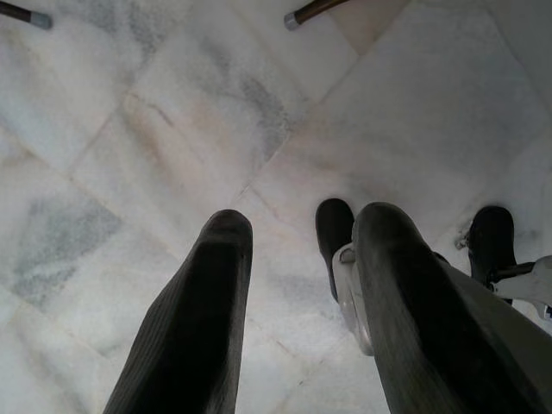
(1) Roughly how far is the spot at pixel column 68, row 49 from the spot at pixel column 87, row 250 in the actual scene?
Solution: 0.381 metres
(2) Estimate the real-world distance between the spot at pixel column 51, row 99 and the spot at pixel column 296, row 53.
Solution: 0.471 metres
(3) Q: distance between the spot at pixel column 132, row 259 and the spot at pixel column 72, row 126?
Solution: 0.277 metres
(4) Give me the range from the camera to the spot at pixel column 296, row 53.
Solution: 0.647 metres
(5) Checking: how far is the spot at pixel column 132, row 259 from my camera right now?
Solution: 0.680 metres
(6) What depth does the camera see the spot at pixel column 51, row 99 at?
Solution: 0.675 metres
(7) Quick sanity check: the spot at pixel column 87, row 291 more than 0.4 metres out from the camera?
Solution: yes
